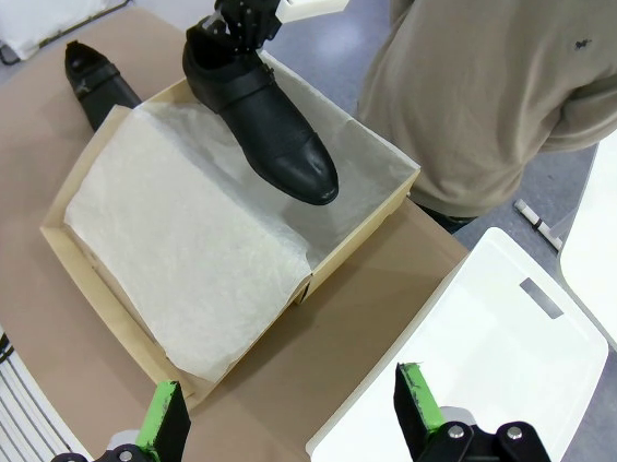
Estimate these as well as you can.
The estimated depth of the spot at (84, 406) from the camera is 42 centimeters.
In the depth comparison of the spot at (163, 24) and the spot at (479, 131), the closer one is the spot at (479, 131).
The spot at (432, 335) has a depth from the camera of 52 centimeters.
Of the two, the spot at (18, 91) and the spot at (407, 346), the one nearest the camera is the spot at (407, 346).
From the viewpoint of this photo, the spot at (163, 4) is 220 centimeters away.
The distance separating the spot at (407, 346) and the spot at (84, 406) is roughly 41 centimeters.
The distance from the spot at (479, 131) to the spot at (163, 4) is 245 centimeters.
